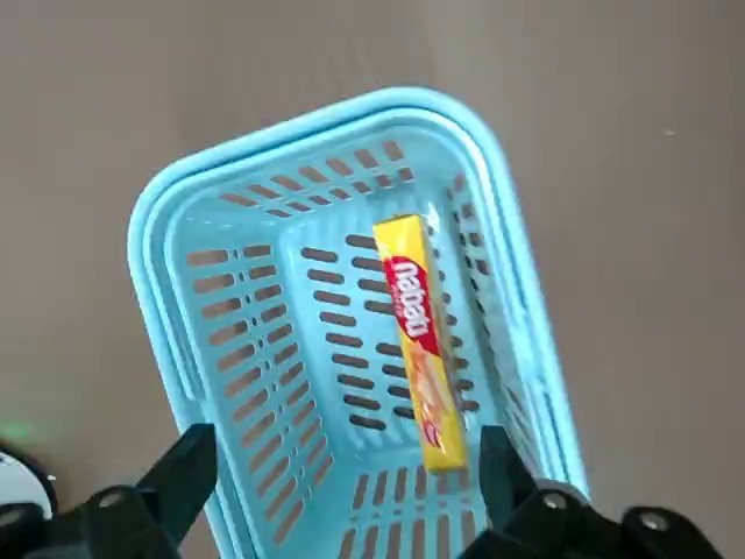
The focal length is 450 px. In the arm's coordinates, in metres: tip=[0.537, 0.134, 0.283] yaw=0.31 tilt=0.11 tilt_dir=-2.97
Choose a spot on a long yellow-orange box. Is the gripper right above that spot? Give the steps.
Long yellow-orange box: at (423, 338)
Where the gripper would land: (396, 325)
Offset right in the image ≈ 0.020 m
Offset up in the image ≈ -0.010 m
Image right, in the arm's axes = (cos(yaw), sin(yaw)) = (cos(0.31), sin(0.31)) = (0.952, 0.305)
Image up, in the arm's axes = (-sin(yaw), cos(yaw)) = (-0.305, 0.952)
Move = offset right · image right + offset up · image up = 0.020 · (0.952, 0.305) + (-0.010) · (-0.305, 0.952) = (0.022, -0.003) m
Goal = tip + move = (0.537, 0.134) + (0.022, -0.003) = (0.559, 0.131) m
Distance to move = √(0.022² + (-0.003)²) = 0.022 m
Lined up (within 0.02 m)? 0.022 ≥ 0.02, so no
